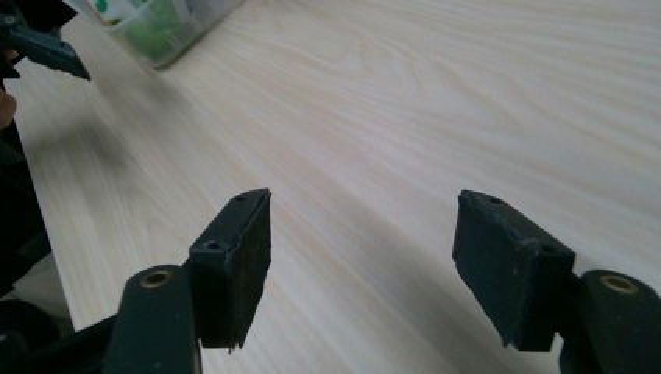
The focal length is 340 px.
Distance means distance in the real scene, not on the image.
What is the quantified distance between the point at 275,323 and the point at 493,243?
0.366ft

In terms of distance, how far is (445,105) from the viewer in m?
0.18

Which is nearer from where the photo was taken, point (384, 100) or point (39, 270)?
point (384, 100)

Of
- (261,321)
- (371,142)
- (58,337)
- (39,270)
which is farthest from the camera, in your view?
(39,270)

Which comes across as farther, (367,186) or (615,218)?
(367,186)

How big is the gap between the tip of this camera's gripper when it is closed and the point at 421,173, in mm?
67

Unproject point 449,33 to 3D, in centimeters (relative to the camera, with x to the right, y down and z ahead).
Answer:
(7.4, -9.4, 20.7)

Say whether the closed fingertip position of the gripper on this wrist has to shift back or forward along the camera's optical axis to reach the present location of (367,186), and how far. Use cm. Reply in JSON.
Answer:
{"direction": "forward", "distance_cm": 6.3}

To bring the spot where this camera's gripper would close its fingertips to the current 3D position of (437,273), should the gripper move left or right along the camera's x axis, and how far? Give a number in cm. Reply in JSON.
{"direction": "right", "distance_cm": 3.6}

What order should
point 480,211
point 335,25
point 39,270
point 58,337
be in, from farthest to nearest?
1. point 39,270
2. point 58,337
3. point 335,25
4. point 480,211

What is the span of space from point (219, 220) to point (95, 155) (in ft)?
0.88

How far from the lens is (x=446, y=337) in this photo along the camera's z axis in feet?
0.43

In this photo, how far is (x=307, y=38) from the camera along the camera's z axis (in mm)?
257

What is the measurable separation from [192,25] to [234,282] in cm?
30.4

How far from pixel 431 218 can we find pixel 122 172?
23.2 centimetres

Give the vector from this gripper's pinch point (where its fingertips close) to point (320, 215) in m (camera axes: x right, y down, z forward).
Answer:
(-0.014, 0.008, 0.064)

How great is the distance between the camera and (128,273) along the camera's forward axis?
0.672 ft

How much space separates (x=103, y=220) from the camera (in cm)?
23.8

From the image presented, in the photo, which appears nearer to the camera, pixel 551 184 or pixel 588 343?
pixel 588 343

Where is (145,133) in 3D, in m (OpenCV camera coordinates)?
(-0.149, -0.044, 0.273)

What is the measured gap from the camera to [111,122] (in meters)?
0.30

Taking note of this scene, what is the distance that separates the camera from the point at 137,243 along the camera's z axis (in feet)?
0.70

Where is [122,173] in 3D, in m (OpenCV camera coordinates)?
(-0.159, -0.010, 0.258)

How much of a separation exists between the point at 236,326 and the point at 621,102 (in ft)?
0.59

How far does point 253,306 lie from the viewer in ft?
0.27

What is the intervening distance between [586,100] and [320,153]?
13.3cm

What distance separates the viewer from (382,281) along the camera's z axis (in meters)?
0.15
